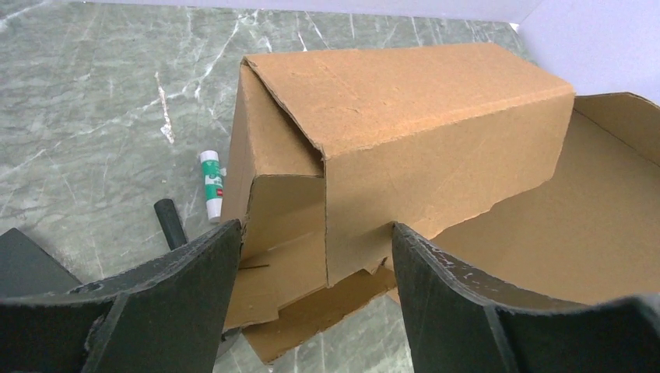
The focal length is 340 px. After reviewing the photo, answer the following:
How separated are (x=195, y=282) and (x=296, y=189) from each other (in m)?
0.048

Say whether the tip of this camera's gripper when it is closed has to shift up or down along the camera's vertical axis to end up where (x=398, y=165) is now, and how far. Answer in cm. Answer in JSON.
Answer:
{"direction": "up", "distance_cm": 2.7}

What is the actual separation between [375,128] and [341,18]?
547 millimetres

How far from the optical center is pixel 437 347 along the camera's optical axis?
0.086m

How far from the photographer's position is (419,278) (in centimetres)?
10.2

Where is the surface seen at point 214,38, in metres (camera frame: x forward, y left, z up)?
(0.476, 0.163, 0.214)

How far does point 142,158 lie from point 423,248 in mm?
357

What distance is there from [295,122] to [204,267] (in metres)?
0.066

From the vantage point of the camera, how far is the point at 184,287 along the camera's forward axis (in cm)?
9.0

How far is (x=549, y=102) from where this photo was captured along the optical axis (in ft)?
0.574

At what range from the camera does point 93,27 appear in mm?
415

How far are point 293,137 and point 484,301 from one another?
90mm

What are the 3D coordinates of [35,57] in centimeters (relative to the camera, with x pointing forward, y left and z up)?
(37.3, 33.0, 14.7)

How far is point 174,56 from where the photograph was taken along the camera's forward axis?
17.30 inches

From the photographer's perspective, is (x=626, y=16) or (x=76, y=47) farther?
(x=626, y=16)

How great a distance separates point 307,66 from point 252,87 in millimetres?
28

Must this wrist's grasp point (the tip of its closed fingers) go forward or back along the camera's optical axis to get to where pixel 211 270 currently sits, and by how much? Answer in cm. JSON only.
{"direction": "back", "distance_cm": 3.8}

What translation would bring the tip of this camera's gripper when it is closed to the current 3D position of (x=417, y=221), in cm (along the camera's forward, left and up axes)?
(1.0, -4.8, 0.2)

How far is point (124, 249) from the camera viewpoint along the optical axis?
12.87 inches

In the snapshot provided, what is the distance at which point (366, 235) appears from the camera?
145 mm

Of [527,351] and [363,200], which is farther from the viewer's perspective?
[363,200]

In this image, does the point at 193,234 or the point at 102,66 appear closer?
the point at 193,234

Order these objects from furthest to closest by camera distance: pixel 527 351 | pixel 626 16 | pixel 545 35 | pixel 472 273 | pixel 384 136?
1. pixel 545 35
2. pixel 626 16
3. pixel 384 136
4. pixel 472 273
5. pixel 527 351

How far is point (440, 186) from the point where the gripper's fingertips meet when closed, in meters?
0.061

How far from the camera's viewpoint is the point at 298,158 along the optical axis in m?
0.124

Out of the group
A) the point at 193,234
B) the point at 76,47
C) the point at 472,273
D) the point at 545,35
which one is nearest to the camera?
the point at 472,273

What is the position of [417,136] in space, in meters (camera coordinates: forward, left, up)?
(0.135, -0.036, 0.021)
